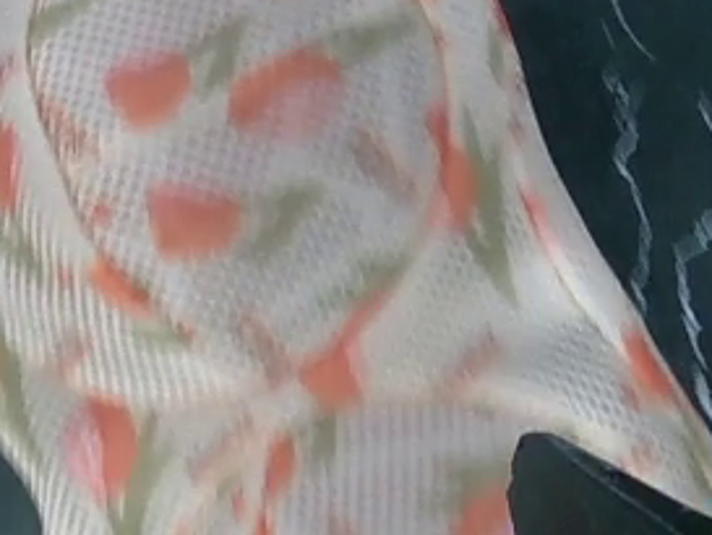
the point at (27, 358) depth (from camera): 26.3 centimetres
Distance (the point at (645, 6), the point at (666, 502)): 20.6 centimetres
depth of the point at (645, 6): 29.4 centimetres
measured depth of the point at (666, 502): 11.7 centimetres
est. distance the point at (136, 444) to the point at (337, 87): 10.3 centimetres
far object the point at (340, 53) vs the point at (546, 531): the point at (340, 53)
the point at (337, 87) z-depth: 25.0 centimetres
